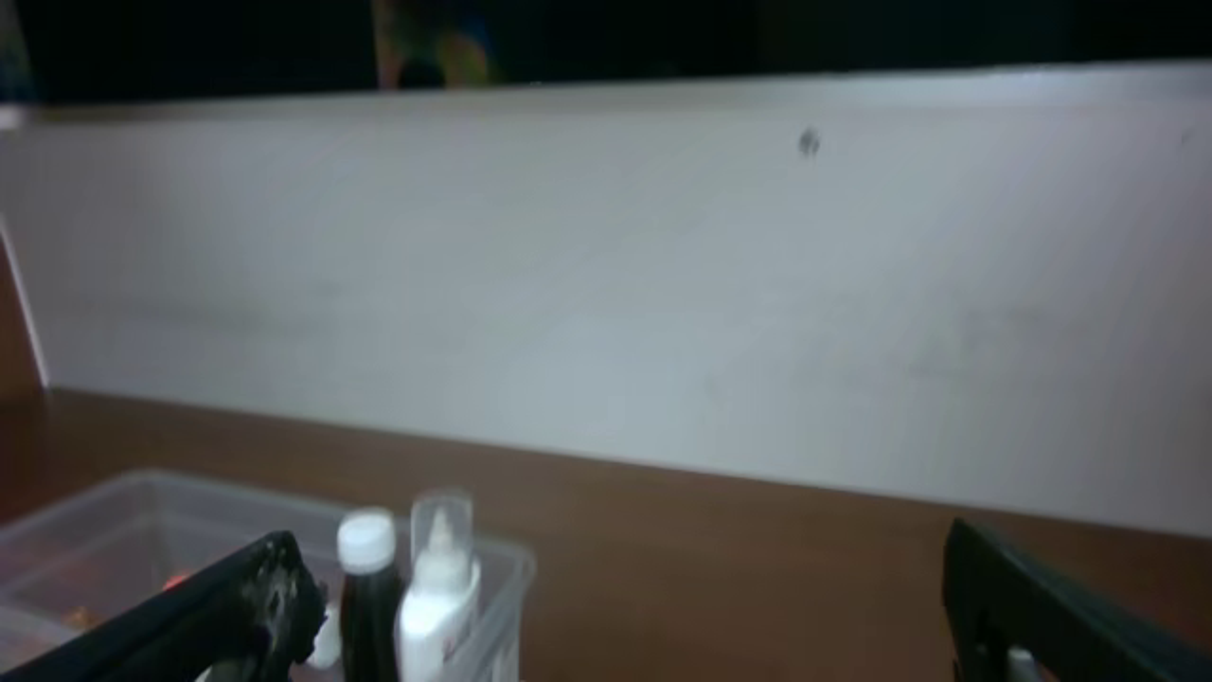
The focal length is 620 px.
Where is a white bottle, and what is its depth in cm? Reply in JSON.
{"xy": [436, 618], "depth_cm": 30.3}
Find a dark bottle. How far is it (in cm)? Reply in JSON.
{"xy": [372, 593], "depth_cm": 34.0}
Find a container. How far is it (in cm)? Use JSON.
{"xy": [95, 552], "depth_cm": 41.1}
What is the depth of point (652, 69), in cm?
60.9
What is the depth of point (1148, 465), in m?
0.55
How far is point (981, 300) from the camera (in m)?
0.55
